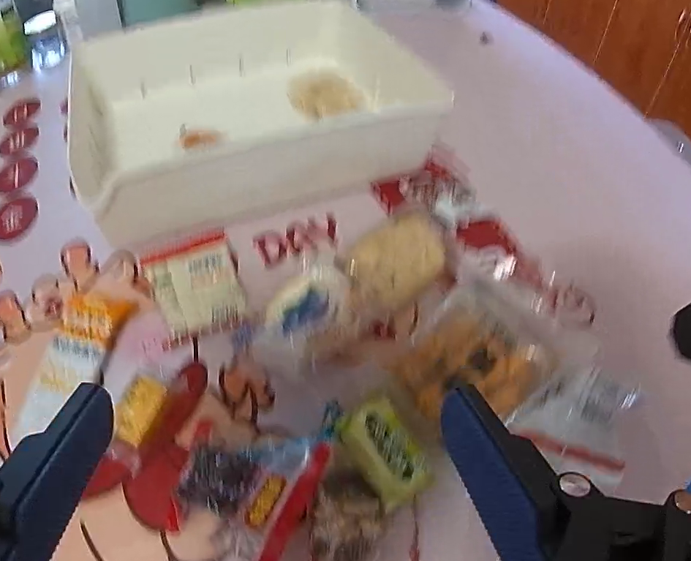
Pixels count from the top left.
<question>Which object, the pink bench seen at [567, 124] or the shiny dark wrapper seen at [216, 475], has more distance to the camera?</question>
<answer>The pink bench</answer>
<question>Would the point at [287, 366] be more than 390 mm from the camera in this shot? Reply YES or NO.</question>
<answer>NO</answer>
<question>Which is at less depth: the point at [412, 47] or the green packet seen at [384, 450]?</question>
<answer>The green packet seen at [384, 450]</answer>
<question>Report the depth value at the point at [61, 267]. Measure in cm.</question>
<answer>Around 31.6 cm</answer>
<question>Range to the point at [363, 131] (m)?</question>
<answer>Around 0.334 m</answer>
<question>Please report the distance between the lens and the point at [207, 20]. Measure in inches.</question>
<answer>Around 16.4 in</answer>
